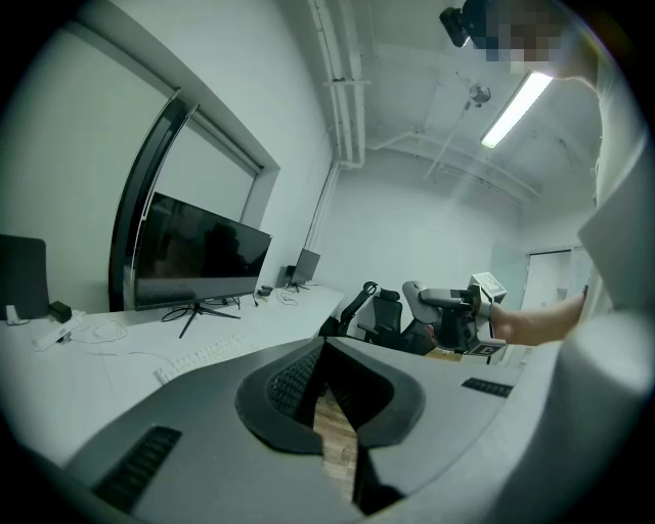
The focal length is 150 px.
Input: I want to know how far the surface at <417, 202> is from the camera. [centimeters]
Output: Around 213.6 cm
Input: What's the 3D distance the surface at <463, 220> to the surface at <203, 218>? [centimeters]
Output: Around 314.0 cm
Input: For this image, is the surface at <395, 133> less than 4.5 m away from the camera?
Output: Yes
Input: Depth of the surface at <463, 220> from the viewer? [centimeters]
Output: Around 198.1 cm
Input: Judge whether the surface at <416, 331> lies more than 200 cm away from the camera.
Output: No
